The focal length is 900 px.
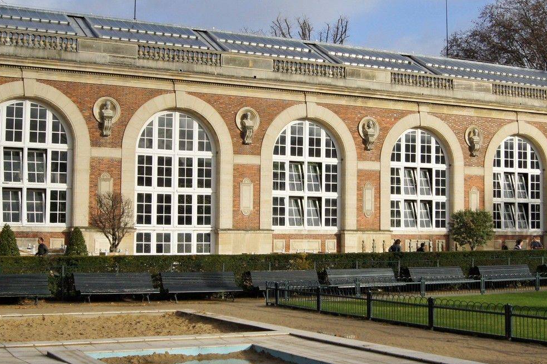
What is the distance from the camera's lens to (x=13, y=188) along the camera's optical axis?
32385 mm

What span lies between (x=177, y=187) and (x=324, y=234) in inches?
259

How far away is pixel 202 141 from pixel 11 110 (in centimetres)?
738

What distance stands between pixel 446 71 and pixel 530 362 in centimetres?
3160

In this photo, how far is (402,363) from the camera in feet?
45.6

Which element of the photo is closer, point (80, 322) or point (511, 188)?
point (80, 322)

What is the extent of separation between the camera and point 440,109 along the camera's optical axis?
132 ft

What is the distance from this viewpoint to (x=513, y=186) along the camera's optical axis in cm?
4219

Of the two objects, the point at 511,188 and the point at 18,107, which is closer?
the point at 18,107

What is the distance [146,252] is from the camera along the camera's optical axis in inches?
1351

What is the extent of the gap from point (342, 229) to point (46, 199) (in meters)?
12.1

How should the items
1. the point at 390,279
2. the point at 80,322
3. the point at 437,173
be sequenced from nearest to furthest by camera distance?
the point at 80,322 → the point at 390,279 → the point at 437,173

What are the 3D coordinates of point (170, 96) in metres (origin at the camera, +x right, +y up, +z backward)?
(-3.94, 3.30, -34.68)

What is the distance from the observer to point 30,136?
32727 millimetres

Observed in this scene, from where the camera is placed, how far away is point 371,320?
799 inches

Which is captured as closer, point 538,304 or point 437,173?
point 538,304

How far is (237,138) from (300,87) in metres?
3.53

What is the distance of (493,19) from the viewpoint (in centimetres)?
5698

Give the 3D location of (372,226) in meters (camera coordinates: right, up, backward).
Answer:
(4.22, -1.87, -38.03)

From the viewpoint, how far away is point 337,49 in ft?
142

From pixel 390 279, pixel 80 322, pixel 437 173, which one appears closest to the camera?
pixel 80 322

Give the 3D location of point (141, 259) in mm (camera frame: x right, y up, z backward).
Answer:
(-3885, -2280, -26631)

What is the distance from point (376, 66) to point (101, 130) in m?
14.8
